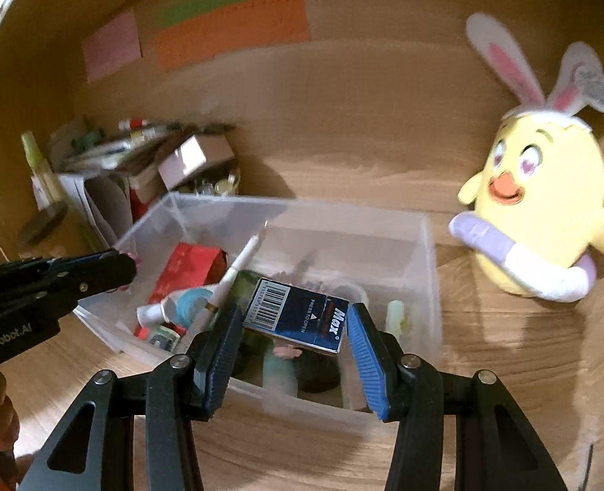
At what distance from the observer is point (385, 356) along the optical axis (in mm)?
80

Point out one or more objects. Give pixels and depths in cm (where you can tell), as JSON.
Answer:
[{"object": "tilted blue box", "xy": [297, 314], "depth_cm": 12.1}, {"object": "plush", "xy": [544, 212]}, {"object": "clear bin", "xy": [430, 269]}]

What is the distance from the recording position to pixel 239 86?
10.97 inches

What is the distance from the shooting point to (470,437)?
0.050 m

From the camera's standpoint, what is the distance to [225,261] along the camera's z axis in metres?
0.266

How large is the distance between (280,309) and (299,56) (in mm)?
267

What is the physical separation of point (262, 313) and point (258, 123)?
26.5 cm

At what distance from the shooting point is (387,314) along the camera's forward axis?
0.207 metres

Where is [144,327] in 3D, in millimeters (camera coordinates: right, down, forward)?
(-140, 74, 201)

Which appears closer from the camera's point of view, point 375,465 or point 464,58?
point 375,465

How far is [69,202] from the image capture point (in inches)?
9.57

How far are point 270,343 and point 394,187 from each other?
0.242 metres

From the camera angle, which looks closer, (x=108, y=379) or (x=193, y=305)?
(x=108, y=379)

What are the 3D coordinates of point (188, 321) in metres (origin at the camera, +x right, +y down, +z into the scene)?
(-0.094, 0.063, 0.201)

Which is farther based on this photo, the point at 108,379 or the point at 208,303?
the point at 208,303

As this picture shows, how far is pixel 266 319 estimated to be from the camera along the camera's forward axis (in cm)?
11.9

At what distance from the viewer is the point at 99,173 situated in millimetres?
228

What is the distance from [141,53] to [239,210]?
294 millimetres
